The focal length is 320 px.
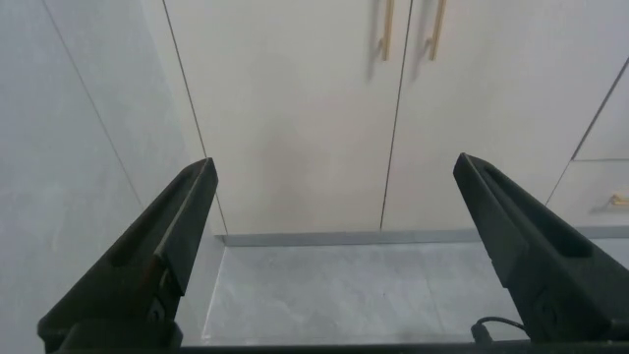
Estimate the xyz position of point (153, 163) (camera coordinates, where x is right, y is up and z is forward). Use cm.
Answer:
(-28.2, 3.0, 55.6)

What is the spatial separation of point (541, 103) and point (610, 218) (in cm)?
48.4

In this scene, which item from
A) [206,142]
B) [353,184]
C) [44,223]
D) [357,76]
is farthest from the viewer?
[353,184]

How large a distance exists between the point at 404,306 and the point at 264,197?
17.41 inches

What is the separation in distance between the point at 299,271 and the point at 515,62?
2.262 feet

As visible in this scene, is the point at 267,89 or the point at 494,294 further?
the point at 494,294

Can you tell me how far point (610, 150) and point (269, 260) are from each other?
86.7 cm

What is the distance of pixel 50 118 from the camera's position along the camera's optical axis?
1.148ft

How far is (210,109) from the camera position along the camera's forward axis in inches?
24.71

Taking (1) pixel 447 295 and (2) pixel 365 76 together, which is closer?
(2) pixel 365 76

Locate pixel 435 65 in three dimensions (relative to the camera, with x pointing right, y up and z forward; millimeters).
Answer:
(220, 212, 590)

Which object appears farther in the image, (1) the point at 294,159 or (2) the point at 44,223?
(1) the point at 294,159

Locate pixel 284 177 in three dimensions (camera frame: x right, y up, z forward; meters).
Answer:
(-0.071, 0.008, 0.733)

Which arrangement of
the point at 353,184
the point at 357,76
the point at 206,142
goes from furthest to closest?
the point at 353,184, the point at 206,142, the point at 357,76

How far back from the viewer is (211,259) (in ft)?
2.72

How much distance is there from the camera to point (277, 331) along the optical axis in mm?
757

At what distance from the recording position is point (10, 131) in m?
0.31

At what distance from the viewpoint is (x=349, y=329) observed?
761 mm

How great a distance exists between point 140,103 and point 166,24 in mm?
142

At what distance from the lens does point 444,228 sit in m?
0.86

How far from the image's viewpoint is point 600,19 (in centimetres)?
55.3

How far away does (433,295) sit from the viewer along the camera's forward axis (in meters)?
0.83

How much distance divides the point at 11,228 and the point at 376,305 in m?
0.72
